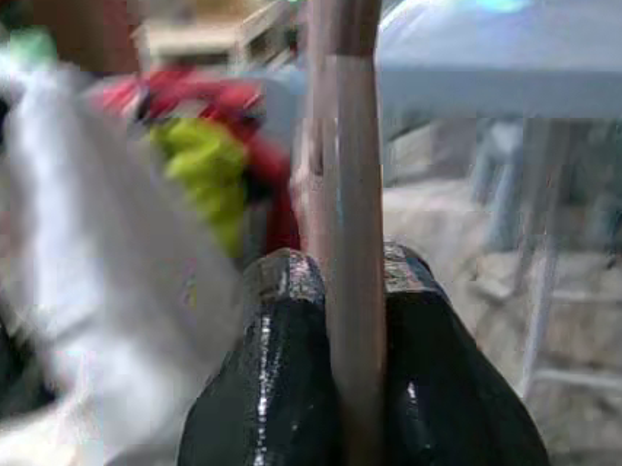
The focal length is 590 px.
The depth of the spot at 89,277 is 34cm.
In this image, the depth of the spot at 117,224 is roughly 35cm.
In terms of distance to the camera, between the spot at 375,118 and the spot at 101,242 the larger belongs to the spot at 101,242.
